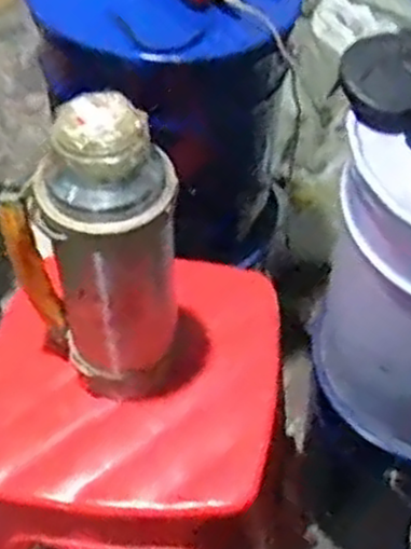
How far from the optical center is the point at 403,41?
0.712 meters

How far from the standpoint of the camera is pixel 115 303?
0.711m

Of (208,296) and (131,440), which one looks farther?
(208,296)

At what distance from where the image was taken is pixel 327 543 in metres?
1.163

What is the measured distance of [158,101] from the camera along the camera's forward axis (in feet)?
3.495

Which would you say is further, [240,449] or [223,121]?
[223,121]

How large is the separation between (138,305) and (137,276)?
29mm

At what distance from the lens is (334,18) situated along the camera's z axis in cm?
158.6

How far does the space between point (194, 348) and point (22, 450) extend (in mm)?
192

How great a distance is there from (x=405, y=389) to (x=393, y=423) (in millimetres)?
46

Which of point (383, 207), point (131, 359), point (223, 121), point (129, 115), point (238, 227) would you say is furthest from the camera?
point (238, 227)

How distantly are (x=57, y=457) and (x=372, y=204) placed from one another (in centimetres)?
37.7

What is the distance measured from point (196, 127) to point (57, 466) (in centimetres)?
49.2

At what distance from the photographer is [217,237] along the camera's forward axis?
3.892 ft

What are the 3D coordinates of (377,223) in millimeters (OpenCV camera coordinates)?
(148, -43, 682)

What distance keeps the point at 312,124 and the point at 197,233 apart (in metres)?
0.467

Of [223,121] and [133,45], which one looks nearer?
[133,45]

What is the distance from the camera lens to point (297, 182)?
5.050 feet

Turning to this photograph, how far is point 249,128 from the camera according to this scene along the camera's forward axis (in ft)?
3.497

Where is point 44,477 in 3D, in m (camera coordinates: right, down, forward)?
(-0.145, 0.184, 0.779)

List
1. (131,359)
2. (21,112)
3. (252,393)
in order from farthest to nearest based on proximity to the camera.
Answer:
(21,112)
(252,393)
(131,359)

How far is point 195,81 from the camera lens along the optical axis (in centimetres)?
103.4

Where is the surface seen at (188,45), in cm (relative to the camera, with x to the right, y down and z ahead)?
(-1.8, -23.0, 79.7)
